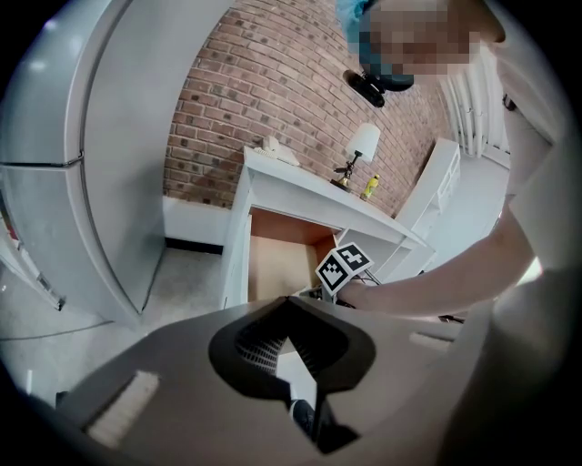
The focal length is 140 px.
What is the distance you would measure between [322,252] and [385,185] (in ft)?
3.961

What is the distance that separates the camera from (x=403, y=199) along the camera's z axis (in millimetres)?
1418

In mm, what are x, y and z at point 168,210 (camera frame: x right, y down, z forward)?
(-725, -119, 668)

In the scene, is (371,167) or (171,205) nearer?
(171,205)

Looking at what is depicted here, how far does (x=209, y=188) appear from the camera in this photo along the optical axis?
2.332ft

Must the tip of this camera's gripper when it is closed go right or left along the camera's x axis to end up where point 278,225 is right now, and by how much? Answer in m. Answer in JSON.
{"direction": "left", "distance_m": 0.035}

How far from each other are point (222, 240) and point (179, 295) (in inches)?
17.40

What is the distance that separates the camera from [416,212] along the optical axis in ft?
4.027

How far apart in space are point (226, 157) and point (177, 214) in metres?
0.455

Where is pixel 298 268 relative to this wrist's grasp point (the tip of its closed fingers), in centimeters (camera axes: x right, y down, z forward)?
(2.4, 7.1, 32.1)

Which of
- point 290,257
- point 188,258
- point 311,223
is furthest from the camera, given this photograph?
point 188,258

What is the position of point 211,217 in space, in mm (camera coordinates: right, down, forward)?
(-483, -83, 789)

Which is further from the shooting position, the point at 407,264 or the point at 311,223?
the point at 407,264

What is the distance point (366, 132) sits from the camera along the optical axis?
554 millimetres

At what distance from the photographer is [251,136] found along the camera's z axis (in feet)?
2.057

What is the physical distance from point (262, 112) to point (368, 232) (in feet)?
2.497

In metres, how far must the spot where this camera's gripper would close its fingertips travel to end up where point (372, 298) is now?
0.159

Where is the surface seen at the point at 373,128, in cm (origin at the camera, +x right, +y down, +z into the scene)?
(43.2, -51.9, 53.8)

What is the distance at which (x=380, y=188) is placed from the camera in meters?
1.172

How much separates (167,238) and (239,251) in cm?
81.6

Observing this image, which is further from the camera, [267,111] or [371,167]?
[371,167]

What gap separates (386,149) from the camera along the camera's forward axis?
922mm

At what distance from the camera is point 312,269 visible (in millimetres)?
456

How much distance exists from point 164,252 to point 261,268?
2.696 feet

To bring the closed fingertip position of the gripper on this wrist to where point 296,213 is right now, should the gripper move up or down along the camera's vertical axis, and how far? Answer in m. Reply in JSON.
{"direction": "up", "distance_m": 0.094}

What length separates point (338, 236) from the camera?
0.440 m

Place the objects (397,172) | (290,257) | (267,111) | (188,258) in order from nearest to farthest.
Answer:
(290,257) < (267,111) < (188,258) < (397,172)
